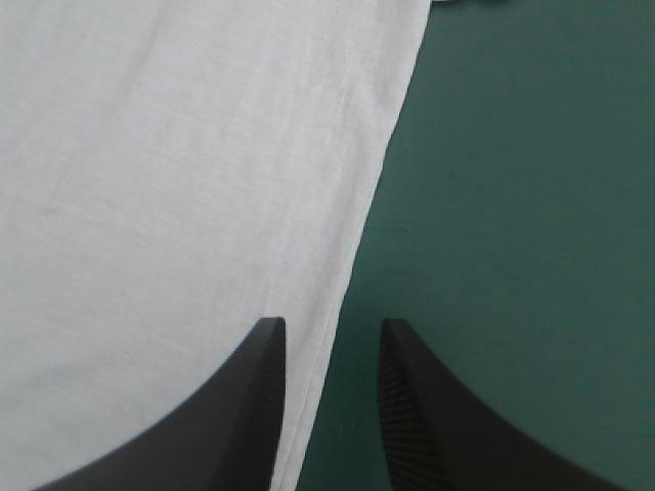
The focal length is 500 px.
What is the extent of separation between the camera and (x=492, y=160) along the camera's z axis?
10.19 inches

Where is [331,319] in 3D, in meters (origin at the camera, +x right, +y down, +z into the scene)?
(0.002, 0.047, 0.242)

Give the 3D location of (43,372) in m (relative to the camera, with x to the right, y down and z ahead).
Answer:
(-0.136, 0.073, 0.246)

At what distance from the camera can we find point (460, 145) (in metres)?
0.26

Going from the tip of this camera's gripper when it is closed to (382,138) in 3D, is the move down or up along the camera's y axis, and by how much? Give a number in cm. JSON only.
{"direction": "up", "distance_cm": 7.5}

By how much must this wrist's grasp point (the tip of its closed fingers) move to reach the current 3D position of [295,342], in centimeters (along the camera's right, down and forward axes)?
(-1.6, 2.5, 11.7)

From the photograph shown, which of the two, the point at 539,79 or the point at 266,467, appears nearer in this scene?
the point at 266,467

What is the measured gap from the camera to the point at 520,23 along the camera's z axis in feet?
0.89

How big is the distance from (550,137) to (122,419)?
9.89 inches

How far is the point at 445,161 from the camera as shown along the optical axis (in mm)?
259

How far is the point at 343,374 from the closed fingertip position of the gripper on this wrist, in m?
0.13

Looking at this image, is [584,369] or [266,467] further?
[584,369]

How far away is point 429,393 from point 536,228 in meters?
0.19

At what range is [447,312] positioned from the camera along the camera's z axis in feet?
0.81

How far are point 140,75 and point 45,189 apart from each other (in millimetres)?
77

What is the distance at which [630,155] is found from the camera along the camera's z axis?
257mm

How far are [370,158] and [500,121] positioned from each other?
70mm

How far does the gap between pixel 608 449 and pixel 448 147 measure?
0.16m

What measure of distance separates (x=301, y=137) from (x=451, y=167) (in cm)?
7.8

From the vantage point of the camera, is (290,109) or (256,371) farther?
(290,109)

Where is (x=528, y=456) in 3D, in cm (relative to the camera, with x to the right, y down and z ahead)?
(2.7, 3.1, 6.8)

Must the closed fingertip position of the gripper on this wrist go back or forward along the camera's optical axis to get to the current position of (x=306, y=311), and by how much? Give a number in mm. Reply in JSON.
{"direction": "forward", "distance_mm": 119}

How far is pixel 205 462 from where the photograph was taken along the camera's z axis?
6.4cm

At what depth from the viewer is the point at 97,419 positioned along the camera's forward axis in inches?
9.45

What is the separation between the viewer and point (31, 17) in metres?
0.28
